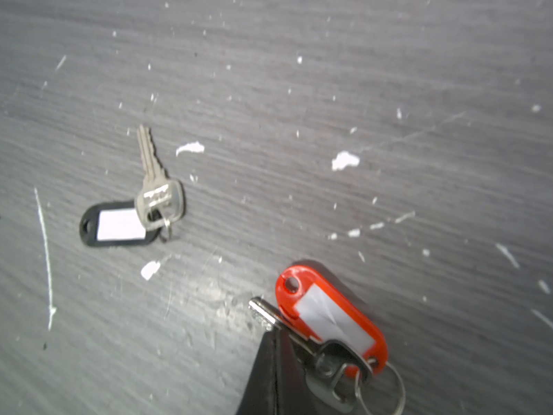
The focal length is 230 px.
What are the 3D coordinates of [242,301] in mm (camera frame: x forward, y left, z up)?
(101, 15, -38)

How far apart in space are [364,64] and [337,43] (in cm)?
1.6

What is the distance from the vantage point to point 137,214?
11.7cm

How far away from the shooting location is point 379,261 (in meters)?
0.09

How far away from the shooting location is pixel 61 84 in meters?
0.15

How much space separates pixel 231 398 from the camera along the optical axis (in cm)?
9.8

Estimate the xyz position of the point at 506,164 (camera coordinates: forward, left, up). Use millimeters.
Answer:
(82, -83, 14)

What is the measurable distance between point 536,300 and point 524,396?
29mm

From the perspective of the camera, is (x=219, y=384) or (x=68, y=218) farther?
(x=68, y=218)

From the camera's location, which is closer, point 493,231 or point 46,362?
point 493,231

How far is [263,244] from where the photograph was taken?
4.02 inches

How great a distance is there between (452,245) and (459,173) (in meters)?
0.03

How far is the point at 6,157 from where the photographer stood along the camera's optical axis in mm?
152

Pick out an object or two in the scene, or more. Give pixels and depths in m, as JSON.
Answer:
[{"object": "red-tagged silver keys", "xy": [329, 316], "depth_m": 0.085}]

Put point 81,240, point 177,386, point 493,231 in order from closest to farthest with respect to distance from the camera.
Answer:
1. point 493,231
2. point 177,386
3. point 81,240

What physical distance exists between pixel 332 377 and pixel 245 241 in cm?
5.8

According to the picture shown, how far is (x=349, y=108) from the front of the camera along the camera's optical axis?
0.10 m

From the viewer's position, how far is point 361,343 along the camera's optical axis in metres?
0.08
